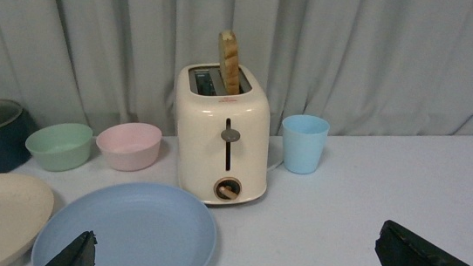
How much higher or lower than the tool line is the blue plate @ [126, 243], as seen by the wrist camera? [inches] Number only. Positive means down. +10.1
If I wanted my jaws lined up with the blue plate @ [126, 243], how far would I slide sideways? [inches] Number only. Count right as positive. -3.9
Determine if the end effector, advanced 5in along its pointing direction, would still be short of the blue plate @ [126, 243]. yes
